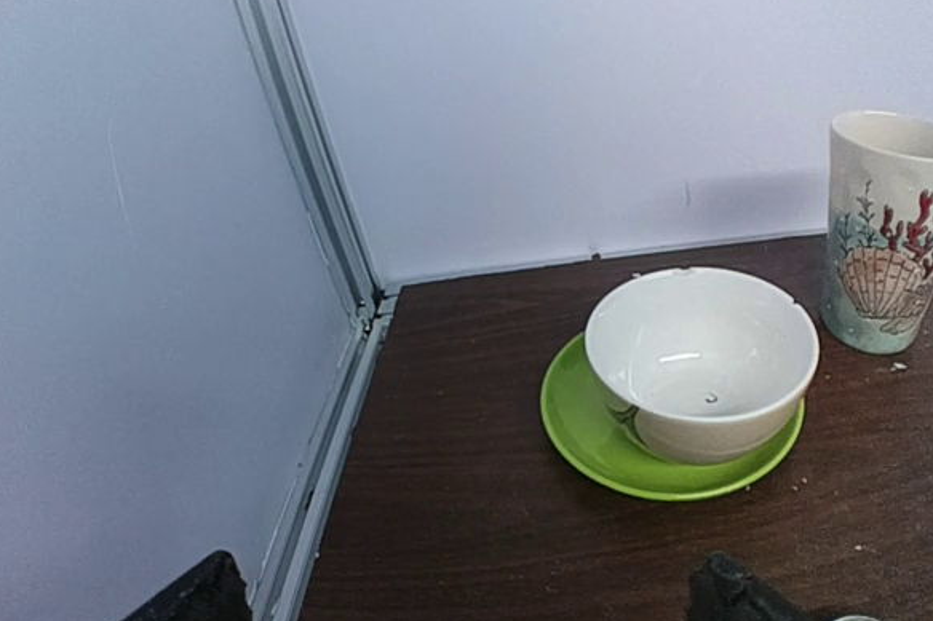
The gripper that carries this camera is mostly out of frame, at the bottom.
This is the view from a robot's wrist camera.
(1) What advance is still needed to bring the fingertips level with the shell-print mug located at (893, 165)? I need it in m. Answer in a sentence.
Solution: Projected onto the approach axis, the distance from the fingertips to the shell-print mug located at (893, 165) comes to 0.16 m.
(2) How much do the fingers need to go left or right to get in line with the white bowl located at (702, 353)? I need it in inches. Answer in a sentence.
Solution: The side offset from the fingertips to the white bowl located at (702, 353) works out to 5 in right.
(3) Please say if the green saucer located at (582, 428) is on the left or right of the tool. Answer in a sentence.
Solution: The green saucer located at (582, 428) lies to the gripper's right.
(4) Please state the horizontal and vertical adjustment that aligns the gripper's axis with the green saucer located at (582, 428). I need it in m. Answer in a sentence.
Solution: The alignment correction needed for the green saucer located at (582, 428) in gripper coordinates is 0.06 m right and 0.09 m down.
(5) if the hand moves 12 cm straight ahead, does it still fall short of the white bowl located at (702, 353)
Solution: Yes.
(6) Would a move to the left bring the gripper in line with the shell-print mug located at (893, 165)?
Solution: No.
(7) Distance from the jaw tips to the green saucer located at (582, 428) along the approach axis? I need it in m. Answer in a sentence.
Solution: The green saucer located at (582, 428) lies ahead of the gripper tips, along the gripper axis, by 0.17 m.
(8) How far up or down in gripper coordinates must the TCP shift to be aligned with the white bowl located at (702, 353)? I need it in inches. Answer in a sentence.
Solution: The gripper's vertical error to the white bowl located at (702, 353), expressed in its own frame, is 2 in down.
